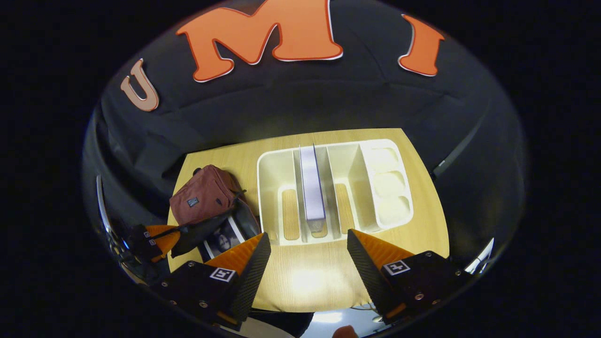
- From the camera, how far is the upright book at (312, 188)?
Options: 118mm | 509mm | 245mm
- 245mm
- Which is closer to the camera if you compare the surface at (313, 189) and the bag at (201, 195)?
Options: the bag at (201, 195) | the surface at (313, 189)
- the surface at (313, 189)
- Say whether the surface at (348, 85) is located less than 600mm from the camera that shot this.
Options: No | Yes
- Yes
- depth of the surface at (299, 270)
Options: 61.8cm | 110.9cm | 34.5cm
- 34.5cm
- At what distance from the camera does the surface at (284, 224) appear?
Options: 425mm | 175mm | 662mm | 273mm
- 425mm
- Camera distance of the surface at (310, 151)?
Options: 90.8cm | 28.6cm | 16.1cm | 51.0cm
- 28.6cm
